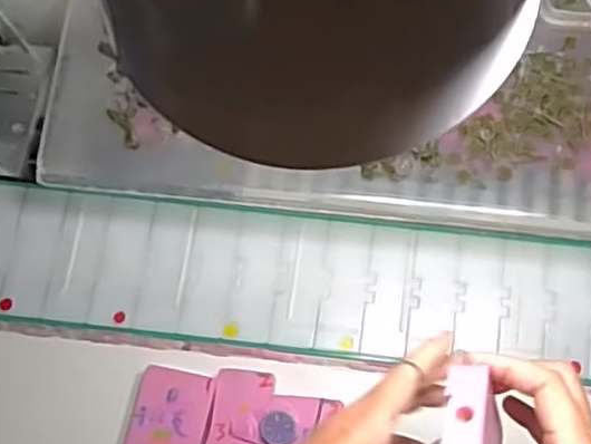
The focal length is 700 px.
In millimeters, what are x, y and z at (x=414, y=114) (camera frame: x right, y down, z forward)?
(30, -27, 177)

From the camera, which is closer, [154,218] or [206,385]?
[206,385]

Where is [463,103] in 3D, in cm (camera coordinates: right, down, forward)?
(4.3, -3.0, 17.7)

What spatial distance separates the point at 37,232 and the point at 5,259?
0.034 meters

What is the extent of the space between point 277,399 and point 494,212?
9.65 inches

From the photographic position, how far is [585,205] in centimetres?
60.5

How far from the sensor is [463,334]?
571 millimetres

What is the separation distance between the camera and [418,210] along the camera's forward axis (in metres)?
0.612

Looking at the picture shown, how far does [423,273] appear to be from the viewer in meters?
0.590

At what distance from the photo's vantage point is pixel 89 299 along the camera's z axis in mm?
613

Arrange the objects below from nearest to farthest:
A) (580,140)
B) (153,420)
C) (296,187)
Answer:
1. (580,140)
2. (153,420)
3. (296,187)

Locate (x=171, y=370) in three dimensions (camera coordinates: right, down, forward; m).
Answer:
(-0.098, 0.120, 0.572)

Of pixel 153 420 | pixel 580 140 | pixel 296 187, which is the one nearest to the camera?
pixel 580 140

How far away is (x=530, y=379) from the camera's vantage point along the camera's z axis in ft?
1.119

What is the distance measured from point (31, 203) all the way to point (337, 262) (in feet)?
0.880

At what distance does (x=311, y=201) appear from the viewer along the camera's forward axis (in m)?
0.629

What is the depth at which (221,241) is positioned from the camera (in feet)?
2.029

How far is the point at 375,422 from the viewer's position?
1.160ft

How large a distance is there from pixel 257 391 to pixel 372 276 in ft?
0.448

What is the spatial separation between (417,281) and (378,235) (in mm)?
53

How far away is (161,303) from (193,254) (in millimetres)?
49
